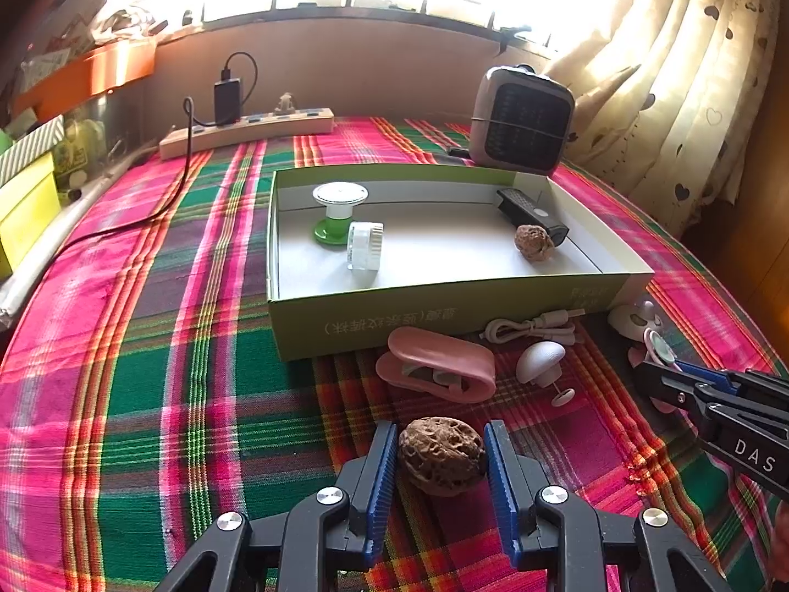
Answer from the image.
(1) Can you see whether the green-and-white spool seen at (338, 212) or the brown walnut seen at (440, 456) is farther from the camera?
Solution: green-and-white spool
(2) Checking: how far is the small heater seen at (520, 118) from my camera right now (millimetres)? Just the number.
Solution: 312
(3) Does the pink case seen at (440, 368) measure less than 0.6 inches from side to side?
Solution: no
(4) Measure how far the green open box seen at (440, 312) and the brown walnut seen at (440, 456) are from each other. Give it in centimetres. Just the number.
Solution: 6.9
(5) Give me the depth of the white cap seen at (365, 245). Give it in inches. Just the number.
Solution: 6.7
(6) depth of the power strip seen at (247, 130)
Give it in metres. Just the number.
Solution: 0.327
